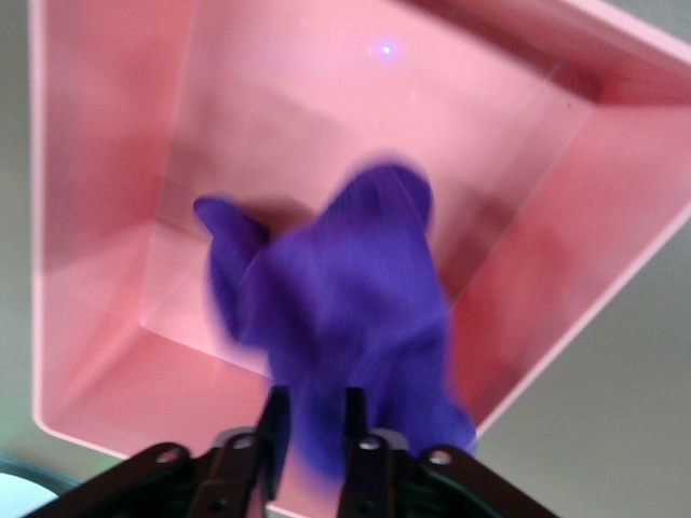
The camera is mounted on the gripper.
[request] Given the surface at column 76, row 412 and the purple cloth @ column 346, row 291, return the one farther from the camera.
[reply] The surface at column 76, row 412.
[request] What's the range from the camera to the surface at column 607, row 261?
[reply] 17.2 centimetres.
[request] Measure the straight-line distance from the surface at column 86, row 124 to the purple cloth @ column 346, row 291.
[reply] 13.7 centimetres.
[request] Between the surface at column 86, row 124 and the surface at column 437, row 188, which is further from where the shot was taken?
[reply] The surface at column 437, row 188.
